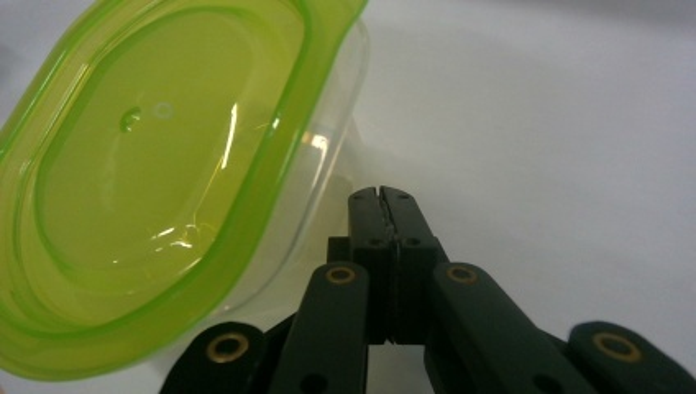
Relative to the camera, pixel [25, 79] sits at a depth of 22.6 centimetres.
Comparing pixel [427, 155] and pixel [74, 230], the more distant object is pixel [74, 230].
Of pixel [572, 94] and pixel [544, 368], the camera is closer to pixel [544, 368].
Relative to the camera, pixel [545, 84] sits at a depth of 11.7 centimetres.
The distance between the camera and pixel [143, 99] comes out to 17.5 centimetres.
The actual distance between pixel [427, 155] and pixel [545, 84] is close to 4.5 centimetres.
